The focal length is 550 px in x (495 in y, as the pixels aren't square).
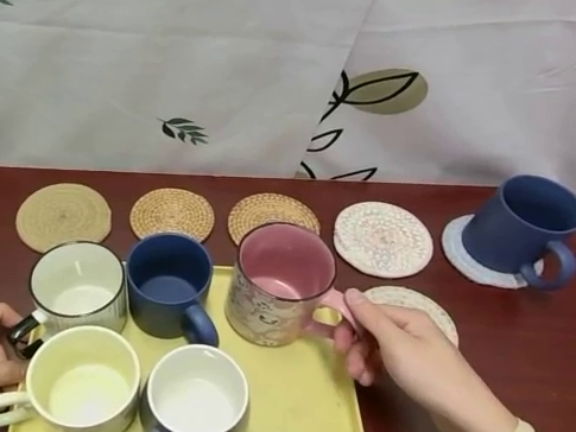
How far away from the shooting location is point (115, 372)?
0.505 metres

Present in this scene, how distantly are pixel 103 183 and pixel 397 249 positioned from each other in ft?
1.171

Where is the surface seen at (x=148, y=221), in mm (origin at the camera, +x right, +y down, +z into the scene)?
(-161, 9, 624)

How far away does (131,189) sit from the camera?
66.0cm

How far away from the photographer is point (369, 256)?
650 millimetres

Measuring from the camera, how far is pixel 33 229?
0.578 m

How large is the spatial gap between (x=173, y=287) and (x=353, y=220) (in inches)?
9.34

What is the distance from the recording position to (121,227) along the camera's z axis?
61.4 centimetres

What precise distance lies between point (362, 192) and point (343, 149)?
7.4cm

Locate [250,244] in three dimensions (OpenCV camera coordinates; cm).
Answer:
(-3.3, 2.8, 48.9)

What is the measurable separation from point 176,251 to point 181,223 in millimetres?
66

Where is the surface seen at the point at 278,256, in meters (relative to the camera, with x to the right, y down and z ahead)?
(-0.010, 0.040, 0.501)

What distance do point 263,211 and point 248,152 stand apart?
8.2 cm

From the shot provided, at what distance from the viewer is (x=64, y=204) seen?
0.605 meters

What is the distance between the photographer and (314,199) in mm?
701

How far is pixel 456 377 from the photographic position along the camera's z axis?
439 mm

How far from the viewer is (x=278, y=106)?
1.983 feet
